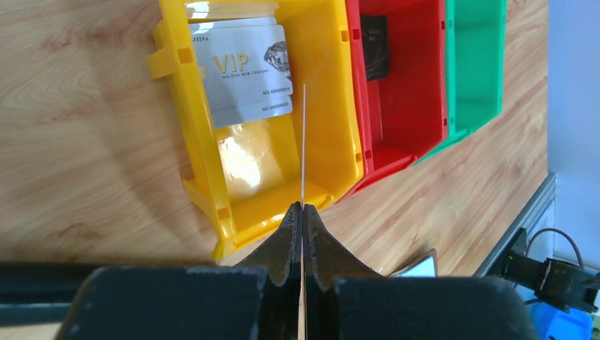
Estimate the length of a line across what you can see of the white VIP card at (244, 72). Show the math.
True size ≈ 5.4 cm
Endpoints: (236, 27), (251, 103)
Size in pixels = sqrt((251 - 236)^2 + (103 - 27)^2) = 77 px
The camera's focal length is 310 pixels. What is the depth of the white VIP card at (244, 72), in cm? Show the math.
Depth = focal length * true size / size in pixels = 310 * 5.4 / 77 = 21.7 cm
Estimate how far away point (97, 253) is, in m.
0.213
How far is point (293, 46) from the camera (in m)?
0.247
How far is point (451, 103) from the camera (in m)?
0.298
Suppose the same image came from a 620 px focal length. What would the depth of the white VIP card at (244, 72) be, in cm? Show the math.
Depth = focal length * true size / size in pixels = 620 * 5.4 / 77 = 43.5 cm
